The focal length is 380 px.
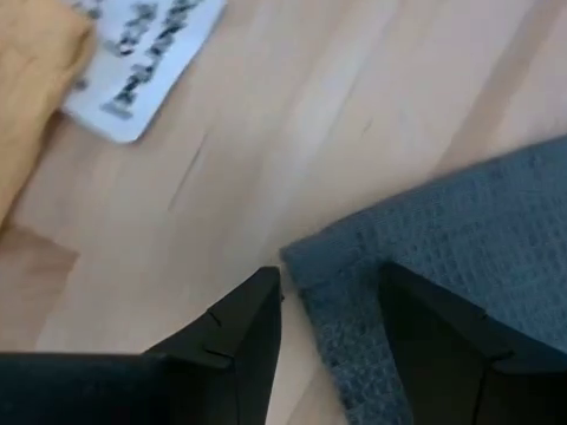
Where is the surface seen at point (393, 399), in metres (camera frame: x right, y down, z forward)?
(0.031, 0.053, 0.106)

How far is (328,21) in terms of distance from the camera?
9.7cm

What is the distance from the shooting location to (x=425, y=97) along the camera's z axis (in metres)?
0.102

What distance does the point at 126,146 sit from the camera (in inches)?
3.67

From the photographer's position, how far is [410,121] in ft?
0.335

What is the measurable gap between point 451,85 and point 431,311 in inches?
2.49

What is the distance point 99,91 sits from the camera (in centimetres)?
8.9

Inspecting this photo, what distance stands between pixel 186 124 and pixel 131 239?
1.24 inches

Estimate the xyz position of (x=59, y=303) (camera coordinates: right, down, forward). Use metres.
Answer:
(-0.056, 0.023, 0.094)

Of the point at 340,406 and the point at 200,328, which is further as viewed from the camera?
the point at 340,406

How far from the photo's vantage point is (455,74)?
0.103 m

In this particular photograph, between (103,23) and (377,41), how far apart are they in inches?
2.63

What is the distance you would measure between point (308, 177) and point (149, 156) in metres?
0.040

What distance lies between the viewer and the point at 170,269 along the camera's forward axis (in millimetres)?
97

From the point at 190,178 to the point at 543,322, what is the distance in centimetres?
10.5

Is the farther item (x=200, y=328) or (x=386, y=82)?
(x=386, y=82)

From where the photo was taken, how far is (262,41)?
3.76 inches

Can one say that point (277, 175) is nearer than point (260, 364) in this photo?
No

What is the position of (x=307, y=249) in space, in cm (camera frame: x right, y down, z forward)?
(0.6, 1.0, 10.1)

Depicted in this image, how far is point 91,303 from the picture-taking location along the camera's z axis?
95 mm

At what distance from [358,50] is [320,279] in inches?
2.39
